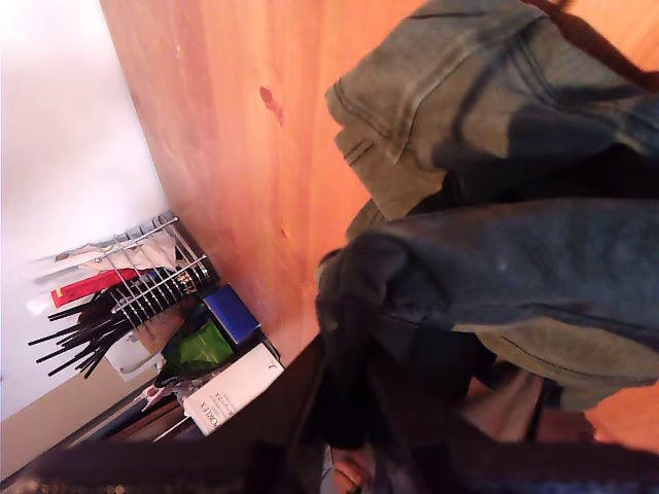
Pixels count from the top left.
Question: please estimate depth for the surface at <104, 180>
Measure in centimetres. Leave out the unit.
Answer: 70.2

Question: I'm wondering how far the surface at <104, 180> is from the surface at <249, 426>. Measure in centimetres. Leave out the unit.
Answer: 71.4

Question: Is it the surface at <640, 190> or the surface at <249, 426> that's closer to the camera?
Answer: surface at <249, 426>

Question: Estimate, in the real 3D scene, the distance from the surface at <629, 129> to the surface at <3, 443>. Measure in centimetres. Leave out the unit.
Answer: 120.4

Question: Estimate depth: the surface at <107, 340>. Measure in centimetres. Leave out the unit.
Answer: 77.3

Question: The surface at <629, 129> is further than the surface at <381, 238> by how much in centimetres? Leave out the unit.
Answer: 2.5

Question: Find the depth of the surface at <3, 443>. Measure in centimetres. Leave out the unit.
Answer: 95.7

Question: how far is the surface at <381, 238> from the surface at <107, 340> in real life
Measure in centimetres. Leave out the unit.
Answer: 77.8

